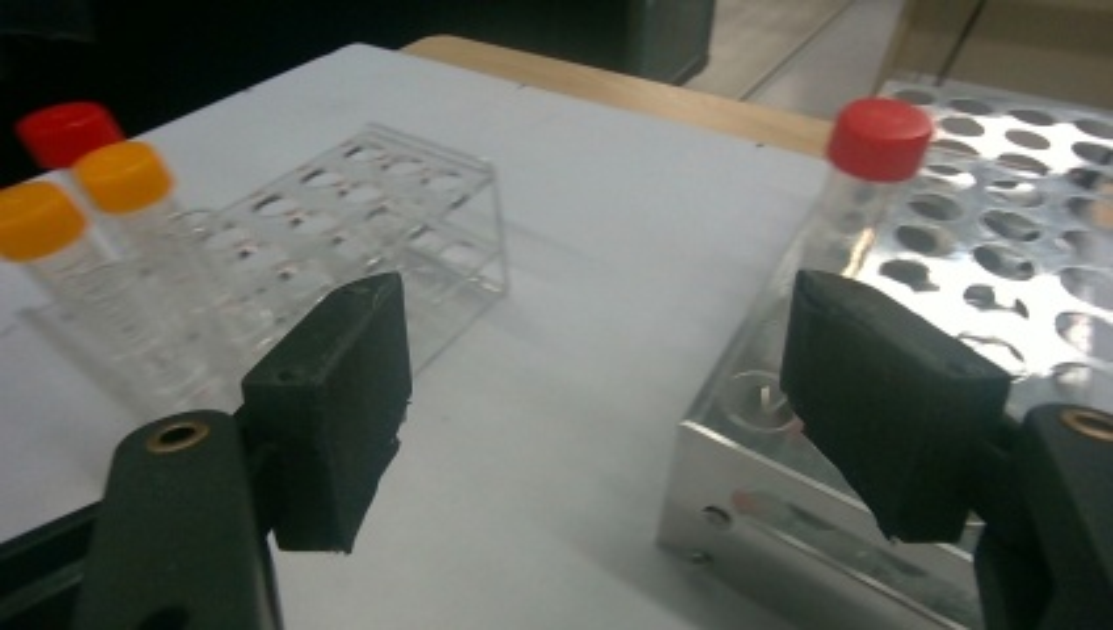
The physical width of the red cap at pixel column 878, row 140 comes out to 0.02 meters.
